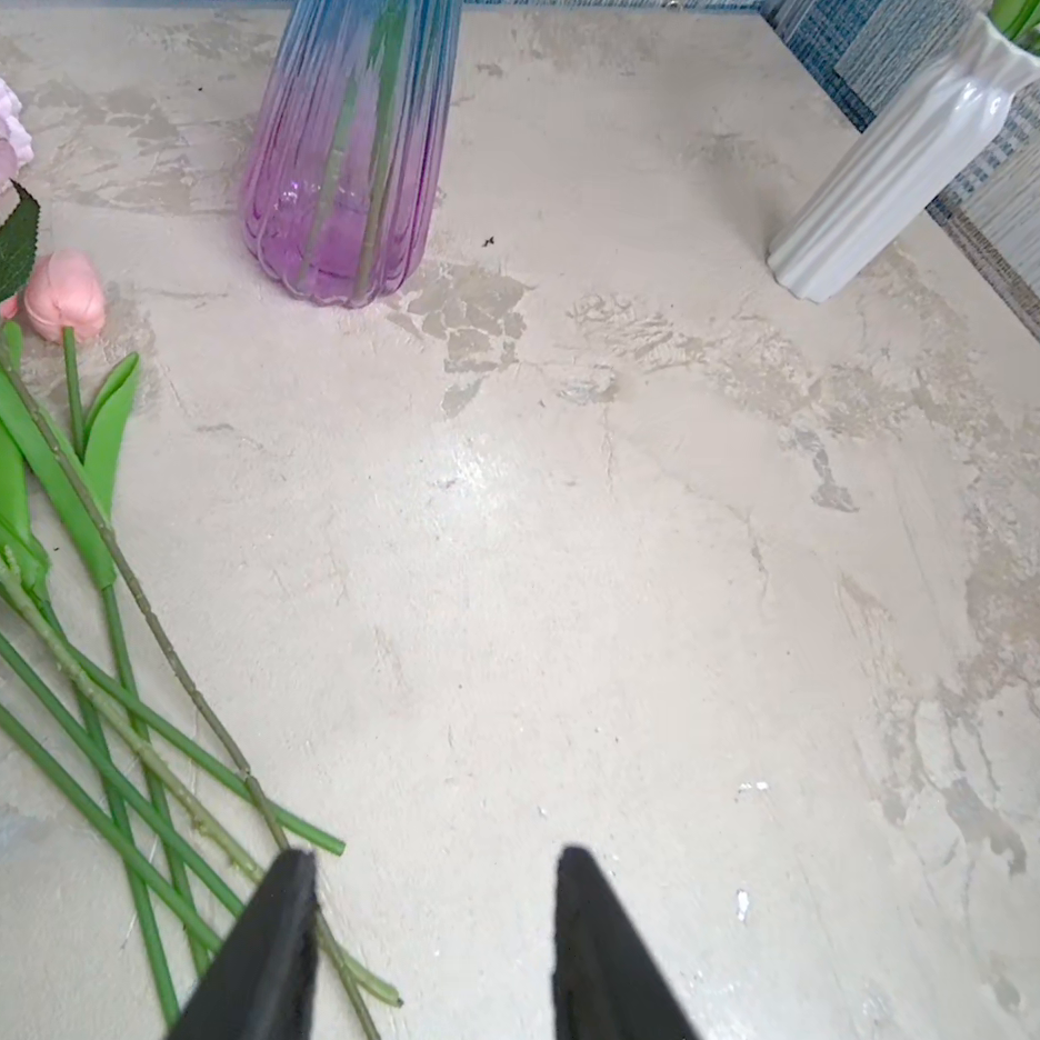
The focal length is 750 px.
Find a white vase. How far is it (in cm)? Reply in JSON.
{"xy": [947, 111], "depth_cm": 43.3}
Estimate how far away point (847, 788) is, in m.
0.37
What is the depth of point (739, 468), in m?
0.45
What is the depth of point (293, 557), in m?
0.34
